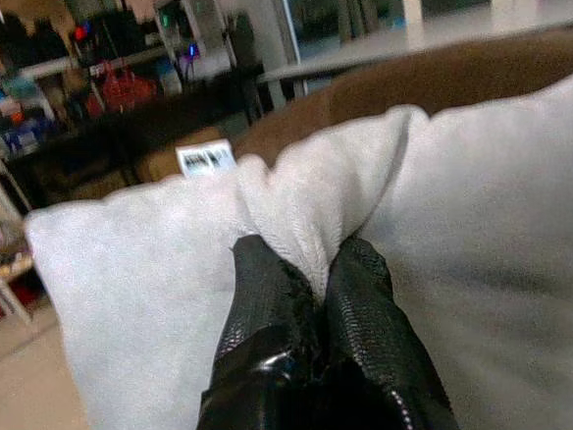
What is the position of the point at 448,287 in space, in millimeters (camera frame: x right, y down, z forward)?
(41, 18, 102)

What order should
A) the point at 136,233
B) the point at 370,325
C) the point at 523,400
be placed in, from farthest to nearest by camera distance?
the point at 136,233
the point at 523,400
the point at 370,325

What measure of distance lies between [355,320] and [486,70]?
668mm

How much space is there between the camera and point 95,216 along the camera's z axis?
0.432 feet

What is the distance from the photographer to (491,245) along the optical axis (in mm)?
102

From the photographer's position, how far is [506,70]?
0.593 m

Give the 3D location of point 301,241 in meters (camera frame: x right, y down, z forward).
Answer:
(0.003, 0.005, 0.079)

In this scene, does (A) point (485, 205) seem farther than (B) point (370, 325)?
Yes

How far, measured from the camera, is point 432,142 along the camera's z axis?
11.7 cm

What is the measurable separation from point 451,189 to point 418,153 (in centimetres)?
1.5

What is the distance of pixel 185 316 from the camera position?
0.104 metres

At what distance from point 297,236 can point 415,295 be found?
4.1 cm

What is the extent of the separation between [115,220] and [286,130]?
732 mm

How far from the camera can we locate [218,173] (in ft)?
0.412

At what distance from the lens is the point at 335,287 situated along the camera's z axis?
0.234 feet

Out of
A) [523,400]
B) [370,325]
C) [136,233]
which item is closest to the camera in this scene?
[370,325]

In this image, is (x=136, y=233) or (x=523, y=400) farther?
(x=136, y=233)

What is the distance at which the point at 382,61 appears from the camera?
2.644 feet

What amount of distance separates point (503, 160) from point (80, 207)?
13.5 cm

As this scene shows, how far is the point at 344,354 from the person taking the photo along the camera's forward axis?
61 mm

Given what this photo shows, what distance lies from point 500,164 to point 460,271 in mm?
32

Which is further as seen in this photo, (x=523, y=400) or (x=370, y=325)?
(x=523, y=400)

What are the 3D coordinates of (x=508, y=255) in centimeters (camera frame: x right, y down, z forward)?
(5.6, 1.0, 10.2)
